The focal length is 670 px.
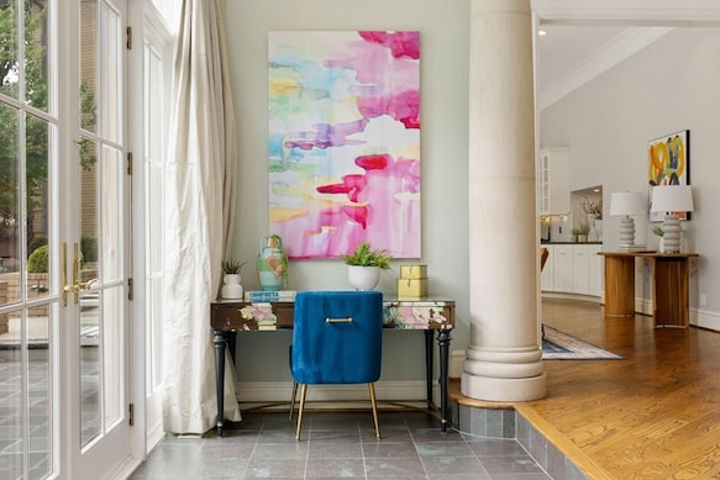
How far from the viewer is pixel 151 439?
3.55m

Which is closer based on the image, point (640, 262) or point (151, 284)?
point (151, 284)

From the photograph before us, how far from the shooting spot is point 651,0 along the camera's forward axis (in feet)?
14.2

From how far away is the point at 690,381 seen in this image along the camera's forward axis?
4206 millimetres

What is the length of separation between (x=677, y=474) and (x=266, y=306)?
2.18m

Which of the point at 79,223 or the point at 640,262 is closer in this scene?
the point at 79,223

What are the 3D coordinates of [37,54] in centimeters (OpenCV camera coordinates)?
(-108, -62, 223)

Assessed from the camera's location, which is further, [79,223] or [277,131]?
[277,131]

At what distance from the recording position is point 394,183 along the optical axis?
4272 mm

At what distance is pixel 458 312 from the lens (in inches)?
171

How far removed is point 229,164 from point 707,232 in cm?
516

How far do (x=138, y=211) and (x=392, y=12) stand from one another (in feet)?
6.98

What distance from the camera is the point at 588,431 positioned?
122 inches

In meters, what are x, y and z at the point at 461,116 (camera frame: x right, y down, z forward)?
(0.66, -0.80, 4.33)

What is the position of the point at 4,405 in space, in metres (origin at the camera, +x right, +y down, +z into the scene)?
(-1.06, 0.49, 1.99)

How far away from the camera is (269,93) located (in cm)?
427

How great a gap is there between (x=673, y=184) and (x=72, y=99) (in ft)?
21.9

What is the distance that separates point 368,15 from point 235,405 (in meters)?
2.59

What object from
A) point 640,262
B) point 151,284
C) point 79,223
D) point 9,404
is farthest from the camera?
point 640,262

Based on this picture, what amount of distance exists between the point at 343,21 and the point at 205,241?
1719mm

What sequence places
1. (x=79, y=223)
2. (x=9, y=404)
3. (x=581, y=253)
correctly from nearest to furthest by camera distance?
1. (x=9, y=404)
2. (x=79, y=223)
3. (x=581, y=253)

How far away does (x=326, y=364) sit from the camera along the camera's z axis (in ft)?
11.6

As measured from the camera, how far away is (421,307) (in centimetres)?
378
